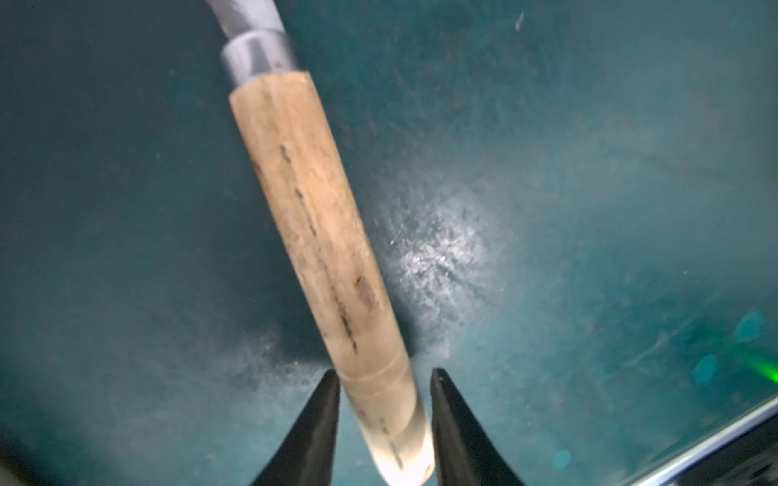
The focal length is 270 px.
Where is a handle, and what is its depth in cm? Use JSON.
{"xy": [276, 105], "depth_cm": 6.2}
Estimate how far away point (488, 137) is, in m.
0.088
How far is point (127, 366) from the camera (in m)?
0.089
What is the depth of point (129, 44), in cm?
6.8
